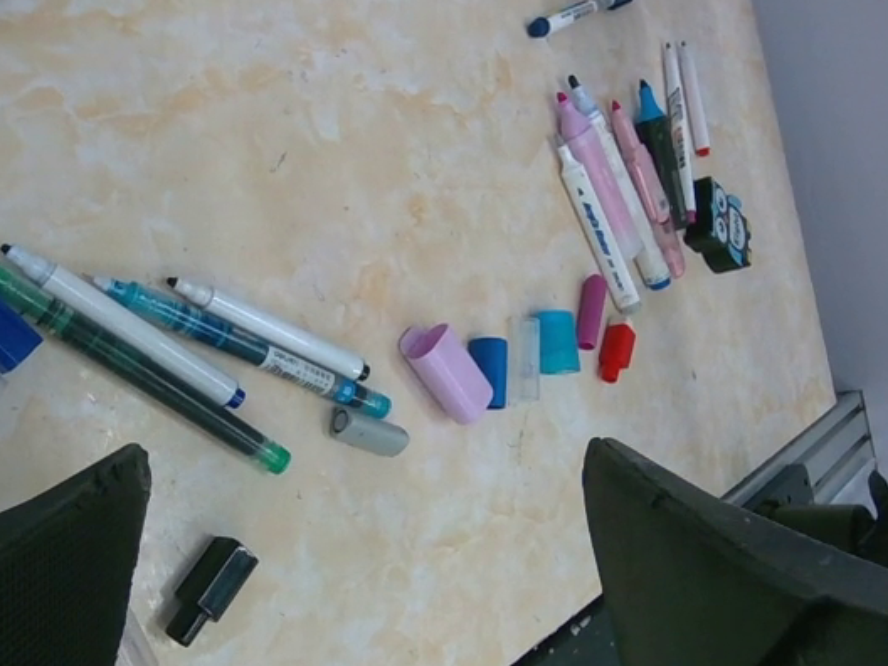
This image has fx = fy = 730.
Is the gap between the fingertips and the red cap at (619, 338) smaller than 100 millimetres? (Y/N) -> N.
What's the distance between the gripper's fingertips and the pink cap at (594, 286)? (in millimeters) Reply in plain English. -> The gap is 284 millimetres.
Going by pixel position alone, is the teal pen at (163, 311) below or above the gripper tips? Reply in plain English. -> In the frame, the teal pen at (163, 311) is above the gripper tips.
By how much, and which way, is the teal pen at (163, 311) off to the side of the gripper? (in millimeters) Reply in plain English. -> Looks like 65 millimetres to the left.
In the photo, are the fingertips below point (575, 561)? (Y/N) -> N.
